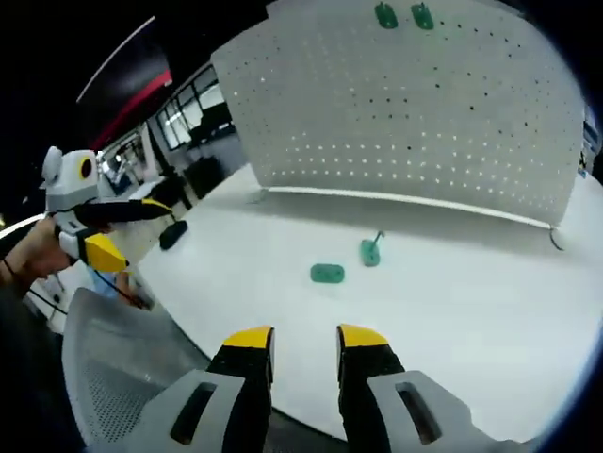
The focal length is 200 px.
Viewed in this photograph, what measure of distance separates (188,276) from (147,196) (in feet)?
1.617

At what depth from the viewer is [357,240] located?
0.290 meters

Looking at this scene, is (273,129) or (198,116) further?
(198,116)

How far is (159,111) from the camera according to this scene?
4087 millimetres

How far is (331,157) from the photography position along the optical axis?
1.113 ft

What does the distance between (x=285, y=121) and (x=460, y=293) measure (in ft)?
1.264

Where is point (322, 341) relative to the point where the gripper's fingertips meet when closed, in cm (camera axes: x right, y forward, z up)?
(0.7, 6.5, -6.0)

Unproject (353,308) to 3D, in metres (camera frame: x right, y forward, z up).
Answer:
(0.055, 0.213, -0.085)

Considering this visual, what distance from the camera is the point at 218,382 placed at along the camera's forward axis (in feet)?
0.156

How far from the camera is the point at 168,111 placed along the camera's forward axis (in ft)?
13.492

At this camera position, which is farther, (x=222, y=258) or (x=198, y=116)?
(x=198, y=116)

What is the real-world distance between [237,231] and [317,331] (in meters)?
0.263

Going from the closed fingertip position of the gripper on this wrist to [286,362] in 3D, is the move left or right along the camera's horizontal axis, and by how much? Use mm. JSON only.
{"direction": "left", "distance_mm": 31}

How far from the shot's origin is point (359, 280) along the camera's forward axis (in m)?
0.239

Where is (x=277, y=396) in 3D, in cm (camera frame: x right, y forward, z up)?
(-2.8, 15.2, -16.6)

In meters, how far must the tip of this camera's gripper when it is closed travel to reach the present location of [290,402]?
0.116

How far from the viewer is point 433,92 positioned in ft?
0.581

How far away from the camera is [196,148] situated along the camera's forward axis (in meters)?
2.359

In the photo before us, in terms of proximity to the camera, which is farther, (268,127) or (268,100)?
(268,127)

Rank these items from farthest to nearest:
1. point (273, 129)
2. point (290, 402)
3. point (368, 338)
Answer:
1. point (273, 129)
2. point (290, 402)
3. point (368, 338)

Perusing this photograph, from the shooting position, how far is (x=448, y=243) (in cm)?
23.4

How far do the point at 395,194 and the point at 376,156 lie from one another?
80 millimetres

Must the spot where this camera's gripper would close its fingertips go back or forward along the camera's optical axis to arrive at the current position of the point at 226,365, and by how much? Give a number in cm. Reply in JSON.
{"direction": "back", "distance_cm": 6.9}

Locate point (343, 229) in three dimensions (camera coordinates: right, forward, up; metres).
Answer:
(0.061, 0.314, 0.006)

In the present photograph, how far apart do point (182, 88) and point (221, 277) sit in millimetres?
6138

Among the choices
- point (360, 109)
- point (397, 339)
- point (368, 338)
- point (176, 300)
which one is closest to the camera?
point (368, 338)

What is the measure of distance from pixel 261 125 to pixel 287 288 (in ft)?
1.024
